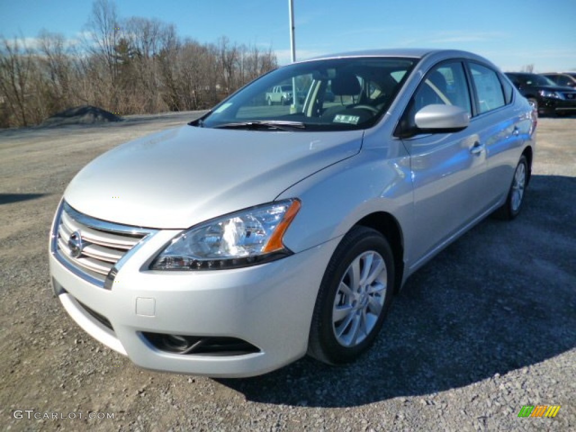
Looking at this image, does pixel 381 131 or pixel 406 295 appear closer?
pixel 381 131

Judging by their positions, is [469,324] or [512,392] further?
[469,324]

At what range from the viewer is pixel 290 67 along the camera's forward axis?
11.1ft

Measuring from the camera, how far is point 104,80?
2920 cm

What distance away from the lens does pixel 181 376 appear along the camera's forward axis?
215 centimetres

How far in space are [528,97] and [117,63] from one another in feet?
103

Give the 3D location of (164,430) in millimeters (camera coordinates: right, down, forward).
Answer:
(-539, 937, 1812)

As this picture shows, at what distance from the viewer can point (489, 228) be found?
4.18 metres

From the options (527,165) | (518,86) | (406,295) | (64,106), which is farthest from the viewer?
(64,106)

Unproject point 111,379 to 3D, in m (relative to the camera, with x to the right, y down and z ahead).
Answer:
(-0.90, 0.84, 2.12)

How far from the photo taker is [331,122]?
248cm

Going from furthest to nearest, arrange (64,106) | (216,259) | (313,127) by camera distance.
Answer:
(64,106) > (313,127) > (216,259)

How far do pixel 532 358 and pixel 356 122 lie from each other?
1.59 metres

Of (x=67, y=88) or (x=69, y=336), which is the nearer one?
(x=69, y=336)

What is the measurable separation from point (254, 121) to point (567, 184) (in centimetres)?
511

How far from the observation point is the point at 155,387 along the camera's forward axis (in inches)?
81.4

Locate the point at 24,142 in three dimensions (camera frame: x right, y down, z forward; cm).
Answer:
(-831, -233, 1309)

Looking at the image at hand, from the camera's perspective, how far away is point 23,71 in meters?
23.7

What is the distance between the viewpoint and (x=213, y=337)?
1.67 m

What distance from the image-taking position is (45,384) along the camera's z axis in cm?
210

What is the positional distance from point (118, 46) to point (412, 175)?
40689 millimetres

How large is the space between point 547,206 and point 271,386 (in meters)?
4.29

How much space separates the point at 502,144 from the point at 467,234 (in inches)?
35.8
